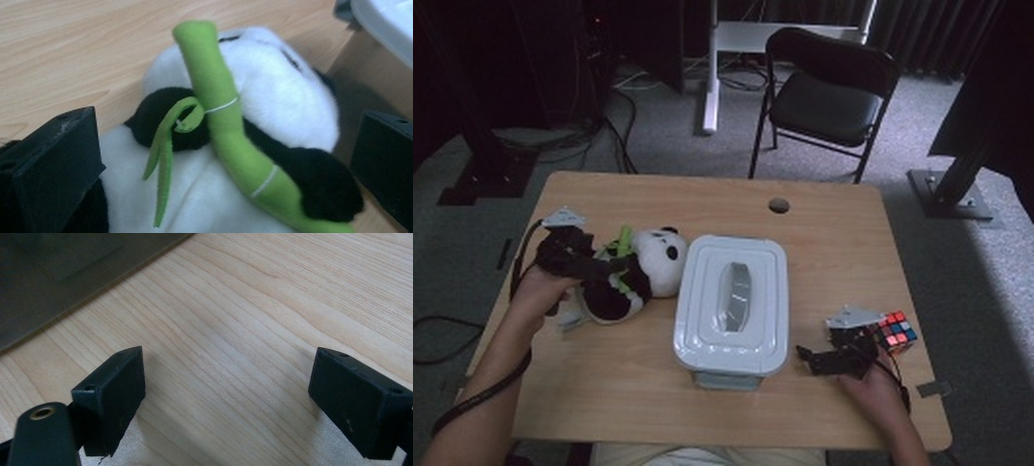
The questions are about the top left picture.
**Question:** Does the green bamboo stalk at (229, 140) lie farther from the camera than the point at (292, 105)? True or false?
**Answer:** false

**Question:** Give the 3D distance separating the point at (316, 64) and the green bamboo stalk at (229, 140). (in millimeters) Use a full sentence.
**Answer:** The direct distance between the point at (316, 64) and the green bamboo stalk at (229, 140) works out to 255 mm.

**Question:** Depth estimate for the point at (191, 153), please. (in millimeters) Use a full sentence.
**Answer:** Relative to the camera, the point at (191, 153) sits at a depth of 124 mm.

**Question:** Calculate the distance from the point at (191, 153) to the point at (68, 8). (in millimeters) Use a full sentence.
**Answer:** The point at (191, 153) and the point at (68, 8) sit about 278 mm from each other.

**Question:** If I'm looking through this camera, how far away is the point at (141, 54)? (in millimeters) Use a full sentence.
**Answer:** The camera's distance to the point at (141, 54) comes out to 282 mm.

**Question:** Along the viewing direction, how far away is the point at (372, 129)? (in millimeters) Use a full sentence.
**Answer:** Seen from the camera, the point at (372, 129) lies at a depth of 77 mm.

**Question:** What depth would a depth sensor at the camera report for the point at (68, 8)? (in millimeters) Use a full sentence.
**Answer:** The point at (68, 8) lies at roughly 302 mm from the camera.

